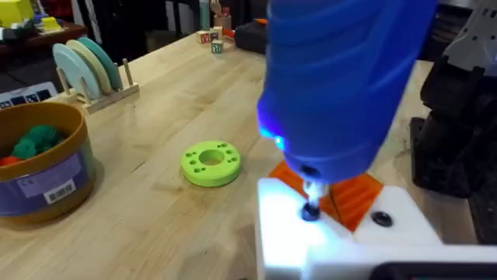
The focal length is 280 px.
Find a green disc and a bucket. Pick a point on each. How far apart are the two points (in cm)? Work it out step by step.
Green disc: at (211, 159), depth ~ 43.4 cm
Bucket: at (47, 183), depth ~ 30.8 cm
Offset across the image ~ 16.4 cm
Depth offset = 43.4 - 30.8 = 12.6 cm
Straight-line distance = sqrt(offset across the image**2 + depth offset**2) = sqrt(16.4**2 + 12.6**2) = 20.7 cm
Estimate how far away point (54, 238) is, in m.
0.32
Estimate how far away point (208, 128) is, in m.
0.51
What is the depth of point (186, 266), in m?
0.30
